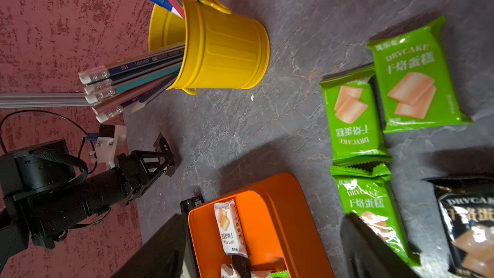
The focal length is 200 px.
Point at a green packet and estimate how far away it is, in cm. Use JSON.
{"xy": [413, 77], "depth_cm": 15.1}
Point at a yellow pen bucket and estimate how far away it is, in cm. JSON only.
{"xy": [227, 47], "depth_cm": 21.4}
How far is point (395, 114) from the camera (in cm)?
16.0
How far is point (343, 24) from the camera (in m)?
0.199
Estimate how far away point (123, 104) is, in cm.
18.3
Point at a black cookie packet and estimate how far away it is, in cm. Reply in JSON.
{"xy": [493, 237], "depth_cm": 12.8}
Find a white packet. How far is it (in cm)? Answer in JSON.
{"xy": [225, 210], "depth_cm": 31.7}
